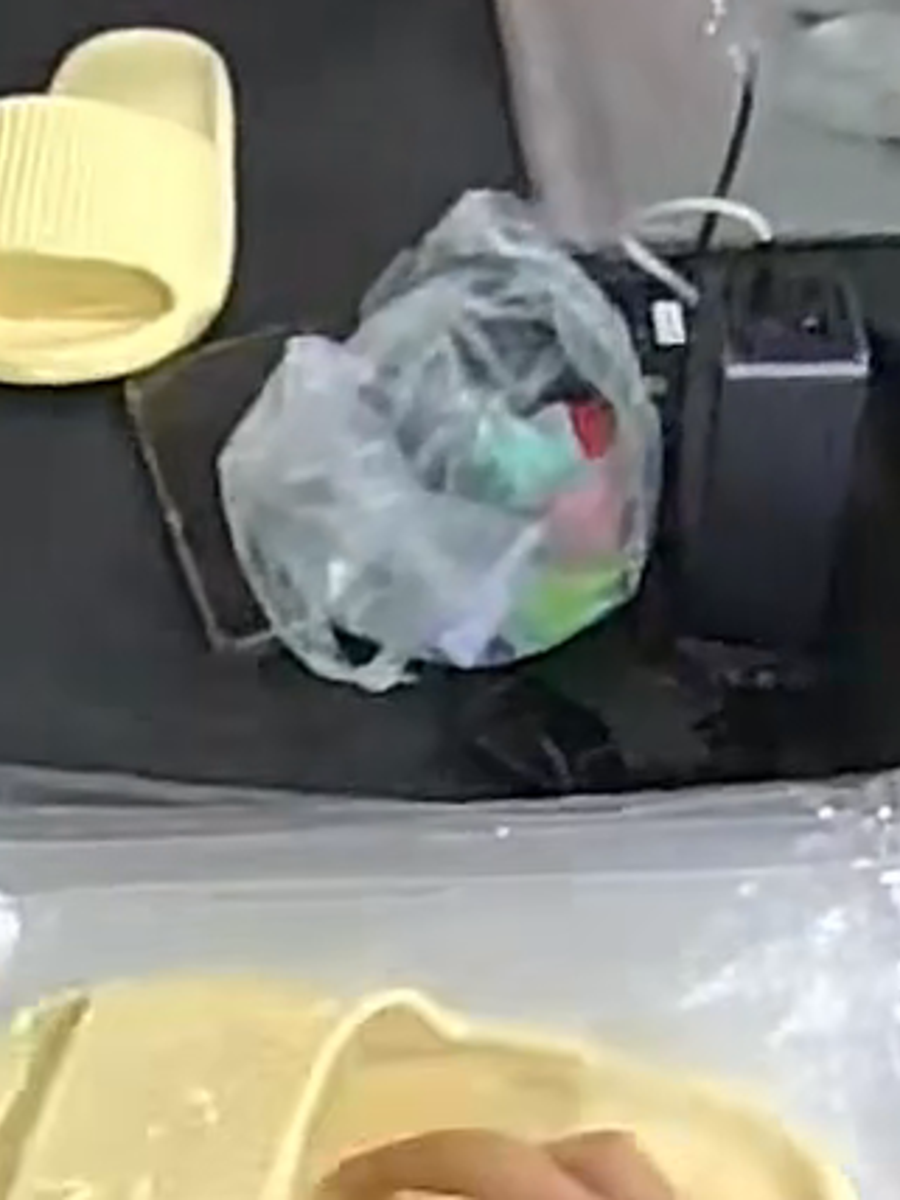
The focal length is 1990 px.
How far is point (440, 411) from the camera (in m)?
0.63
